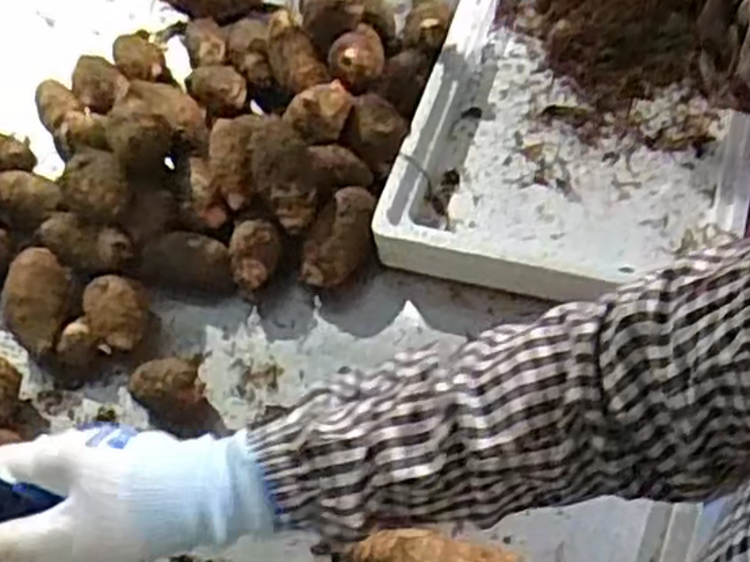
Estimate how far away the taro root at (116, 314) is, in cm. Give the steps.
Edge pixels: (116, 275), (117, 353)
True span ≈ 6.4 cm
Span in the image = sqrt((117 - 116)^2 + (353 - 275)^2) = 78 px
Focal length ≈ 900 px
Distance = focal length * true span / span in the image = 900 * 6.4 / 78 = 73.8 cm
